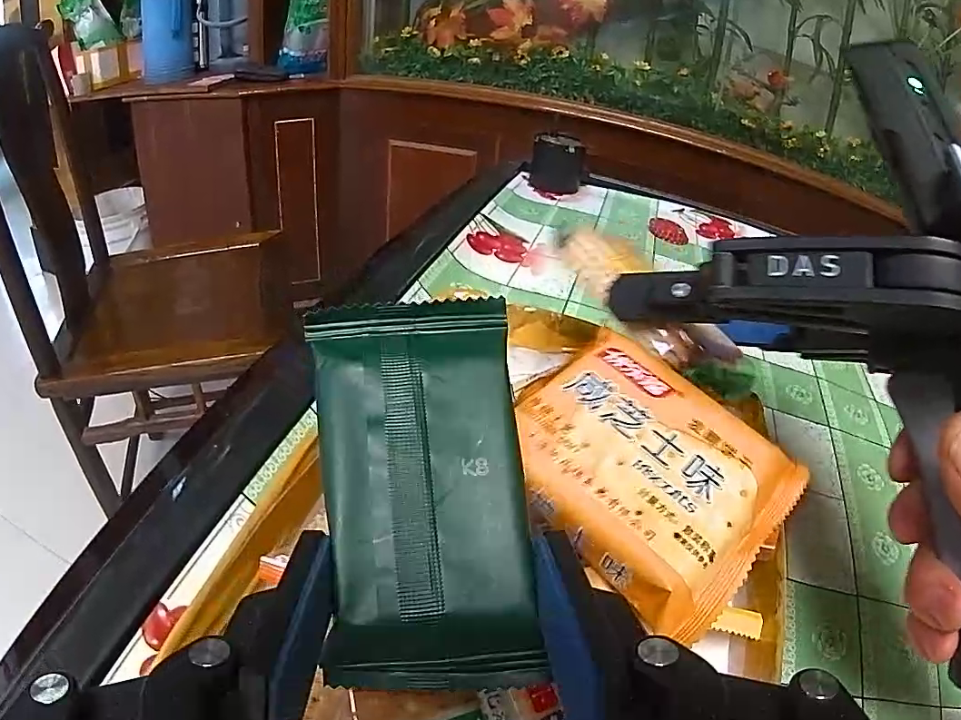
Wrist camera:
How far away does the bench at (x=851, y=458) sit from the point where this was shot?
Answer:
The camera is 283 mm from the bench.
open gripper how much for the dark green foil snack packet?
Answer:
Around 43 mm, I'd say.
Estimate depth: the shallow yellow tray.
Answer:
The shallow yellow tray sits about 171 mm away.
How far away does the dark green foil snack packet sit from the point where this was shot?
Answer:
Maybe 118 mm.
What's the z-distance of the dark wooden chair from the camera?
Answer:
I'd estimate 907 mm.
